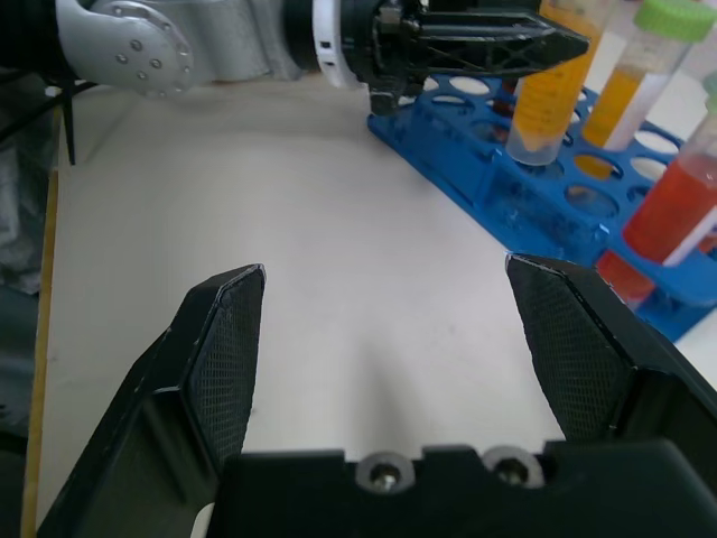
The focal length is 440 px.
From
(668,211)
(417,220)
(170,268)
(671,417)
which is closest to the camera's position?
(671,417)

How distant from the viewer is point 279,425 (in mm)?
171

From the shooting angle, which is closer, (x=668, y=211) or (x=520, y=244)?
(x=668, y=211)

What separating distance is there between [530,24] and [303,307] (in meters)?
0.157

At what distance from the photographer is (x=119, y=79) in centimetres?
23.3

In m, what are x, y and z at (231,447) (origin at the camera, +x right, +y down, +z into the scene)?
(-0.021, 0.030, 0.075)

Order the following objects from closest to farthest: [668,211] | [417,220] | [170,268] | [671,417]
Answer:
[671,417] < [668,211] < [170,268] < [417,220]

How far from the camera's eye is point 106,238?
226 millimetres

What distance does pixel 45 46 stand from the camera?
22.2cm

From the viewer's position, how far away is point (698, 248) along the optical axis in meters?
0.202

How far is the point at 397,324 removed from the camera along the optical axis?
21.1cm

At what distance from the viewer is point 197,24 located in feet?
0.724

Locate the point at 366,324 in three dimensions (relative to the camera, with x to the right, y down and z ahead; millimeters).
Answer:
(7, 26, 208)

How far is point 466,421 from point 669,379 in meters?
0.130

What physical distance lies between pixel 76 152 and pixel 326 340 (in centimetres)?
19.9

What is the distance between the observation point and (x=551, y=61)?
0.613 ft

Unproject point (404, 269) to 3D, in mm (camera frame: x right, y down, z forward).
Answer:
(28, 0, 237)

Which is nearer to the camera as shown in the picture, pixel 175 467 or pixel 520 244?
pixel 175 467

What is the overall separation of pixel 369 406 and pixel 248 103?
9.65 inches

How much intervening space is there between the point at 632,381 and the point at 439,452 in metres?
0.030

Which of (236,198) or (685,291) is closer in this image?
(685,291)

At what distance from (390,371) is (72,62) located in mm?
225

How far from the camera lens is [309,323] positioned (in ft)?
0.672
